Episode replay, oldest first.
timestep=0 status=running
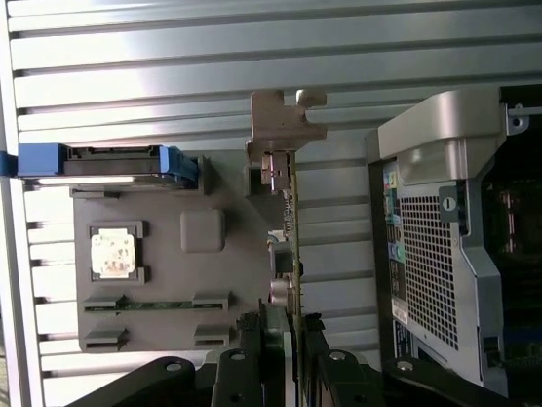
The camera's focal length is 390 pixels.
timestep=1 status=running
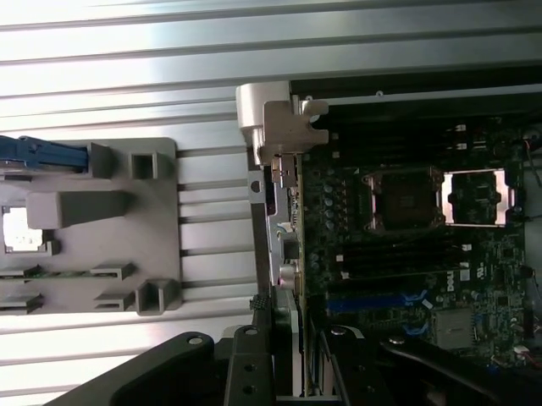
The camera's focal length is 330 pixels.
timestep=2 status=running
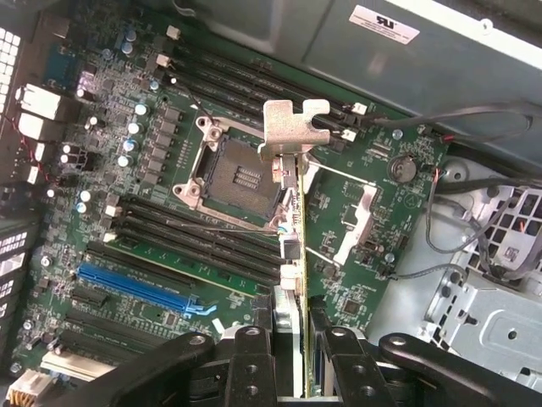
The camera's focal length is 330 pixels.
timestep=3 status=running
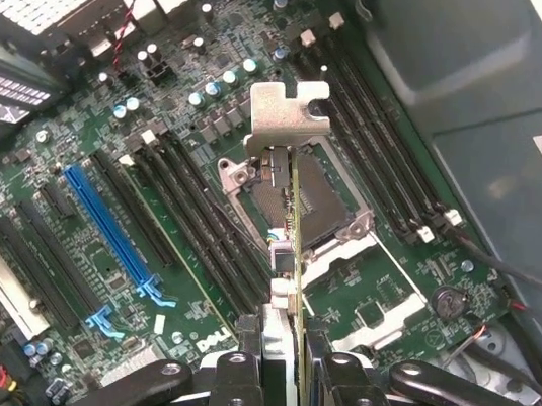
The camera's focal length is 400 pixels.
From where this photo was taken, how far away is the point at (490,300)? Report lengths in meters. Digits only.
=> 0.278
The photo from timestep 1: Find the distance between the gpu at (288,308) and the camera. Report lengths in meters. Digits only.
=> 0.136
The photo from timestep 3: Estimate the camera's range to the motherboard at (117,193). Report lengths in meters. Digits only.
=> 0.260
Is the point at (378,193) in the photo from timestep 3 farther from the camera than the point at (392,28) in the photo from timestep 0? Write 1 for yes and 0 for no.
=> 0
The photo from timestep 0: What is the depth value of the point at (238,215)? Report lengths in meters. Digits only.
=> 0.400
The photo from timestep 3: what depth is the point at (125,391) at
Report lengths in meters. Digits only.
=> 0.088
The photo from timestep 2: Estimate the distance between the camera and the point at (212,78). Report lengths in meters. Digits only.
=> 0.251
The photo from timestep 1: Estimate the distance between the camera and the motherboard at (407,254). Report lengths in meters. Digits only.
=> 0.386
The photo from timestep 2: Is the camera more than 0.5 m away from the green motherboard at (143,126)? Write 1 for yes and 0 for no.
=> 0
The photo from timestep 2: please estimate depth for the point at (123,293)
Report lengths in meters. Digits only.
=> 0.277
